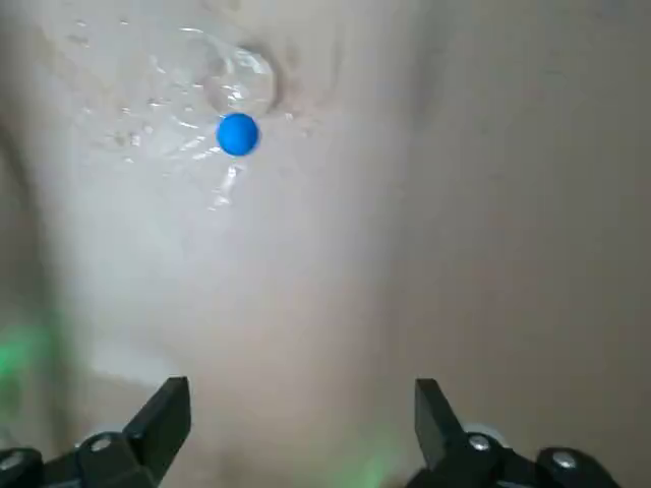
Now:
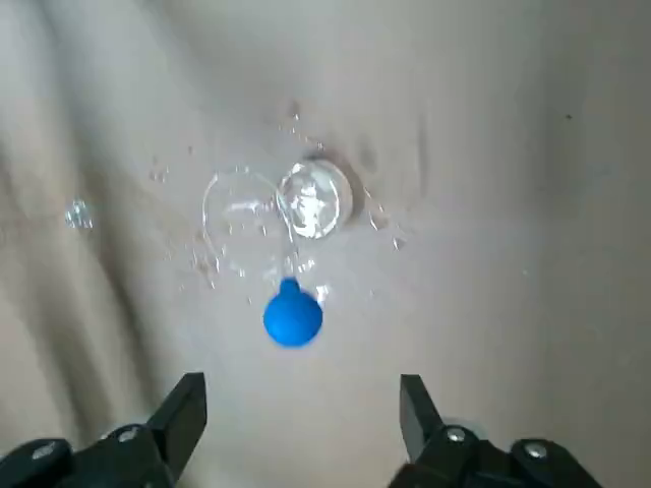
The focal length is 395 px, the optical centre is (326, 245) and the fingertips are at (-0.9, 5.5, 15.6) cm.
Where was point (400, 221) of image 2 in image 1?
[312, 114]
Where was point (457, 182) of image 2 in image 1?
[358, 88]
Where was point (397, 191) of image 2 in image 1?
[312, 89]
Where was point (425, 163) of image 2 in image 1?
[337, 68]
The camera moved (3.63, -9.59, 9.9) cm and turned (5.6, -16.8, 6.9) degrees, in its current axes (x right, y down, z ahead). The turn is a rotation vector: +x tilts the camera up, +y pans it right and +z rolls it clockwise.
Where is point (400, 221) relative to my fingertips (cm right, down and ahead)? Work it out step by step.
Same point in image 1: (312, 114)
Lens distortion: small
Without the rotation = (312, 114) rotated by (-5.6, 16.8, -6.9) degrees = (415, 148)
Shift in y = 148 − 221 = -73 px
Pixels from centre = 148 − 245 = -97 px
Depth = (focal length × move down − pixels from centre × move ahead) ÷ shift = (395 × (-9.59) − (-97) × 9.9) ÷ (-73) = (-3788.05 − (-960.3)) ÷ (-73) = -2827.75 ÷ (-73) = 38.7 cm
Right of the camera = (x − centre x) × depth ÷ focal length = (400 − 326) × 38.7 ÷ 395 = 7.3 cm
Down from the camera = (y − centre y) × depth ÷ focal length = (221 − 245) × 38.7 ÷ 395 = -2.4 cm
From the fingertips = (right, down, depth) − fingertips = (7.3, -2.4, 38.7) − (-0.9, 5.5, 15.6) = (8.2, -7.9, 23.1) cm
Would the fingertips close on that exact spot? no
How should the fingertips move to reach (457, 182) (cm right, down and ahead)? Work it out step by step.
Same point in image 1: (358, 88)
Lens distortion: small
Without the rotation = (358, 88) rotated by (-5.6, 16.8, -6.9) degrees = (459, 113)
Shift in y = 113 − 182 = -69 px
Pixels from centre = 113 − 245 = -132 px
Depth = (focal length × move down − pixels from centre × move ahead) ÷ shift = (395 × (-9.59) − (-132) × 9.9) ÷ (-69) = (-3788.05 − (-1306.8)) ÷ (-69) = -2481.25 ÷ (-69) = 36.0 cm
Right of the camera = (x − centre x) × depth ÷ focal length = (457 − 326) × 36.0 ÷ 395 = 11.9 cm
Down from the camera = (y − centre y) × depth ÷ focal length = (182 − 245) × 36.0 ÷ 395 = -5.7 cm
From the fingertips = (right, down, depth) − fingertips = (11.9, -5.7, 36.0) − (-0.9, 5.5, 15.6) = (12.8, -11.2, 20.4) cm
Would the fingertips close on that exact spot? no
